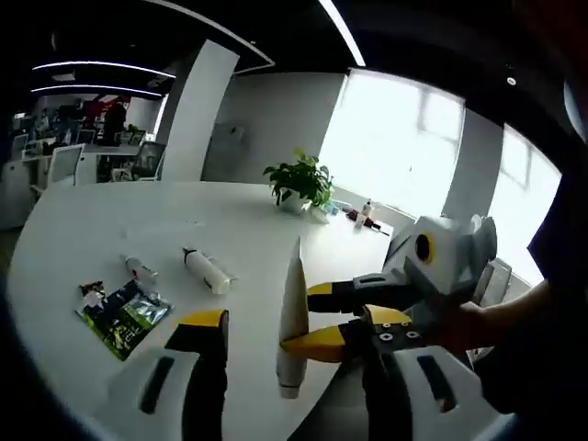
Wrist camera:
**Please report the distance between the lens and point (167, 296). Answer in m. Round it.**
Estimated at 0.29 metres.

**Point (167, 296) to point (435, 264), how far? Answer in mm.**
Approximately 409 millimetres.

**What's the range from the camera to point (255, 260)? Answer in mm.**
526 millimetres or so.

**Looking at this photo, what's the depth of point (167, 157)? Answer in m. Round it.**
2.23 metres.

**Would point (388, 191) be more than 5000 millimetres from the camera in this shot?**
no

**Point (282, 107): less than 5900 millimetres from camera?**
yes

